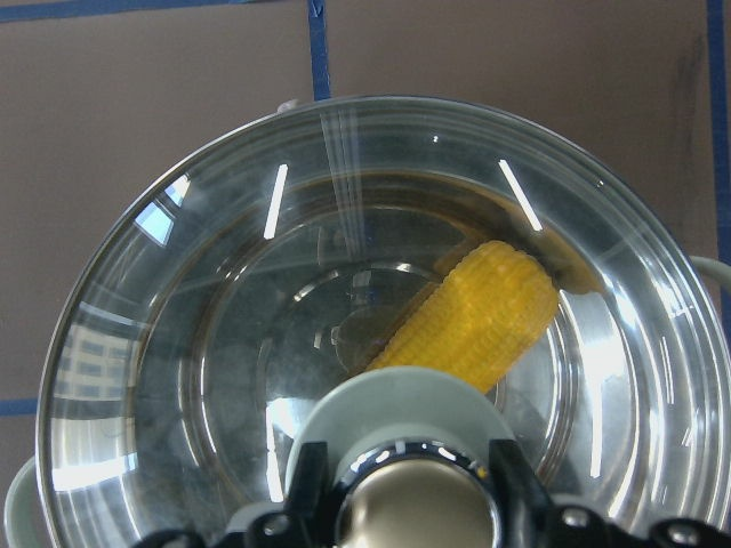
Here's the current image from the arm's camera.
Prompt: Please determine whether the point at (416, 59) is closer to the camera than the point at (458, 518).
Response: Nope

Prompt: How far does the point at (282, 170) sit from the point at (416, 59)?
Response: 15.3 cm

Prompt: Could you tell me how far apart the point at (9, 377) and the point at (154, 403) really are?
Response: 17.5 cm

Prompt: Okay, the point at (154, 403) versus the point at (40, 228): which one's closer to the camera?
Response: The point at (154, 403)

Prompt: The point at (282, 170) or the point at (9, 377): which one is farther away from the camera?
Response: The point at (9, 377)

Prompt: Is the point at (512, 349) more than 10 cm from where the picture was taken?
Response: Yep

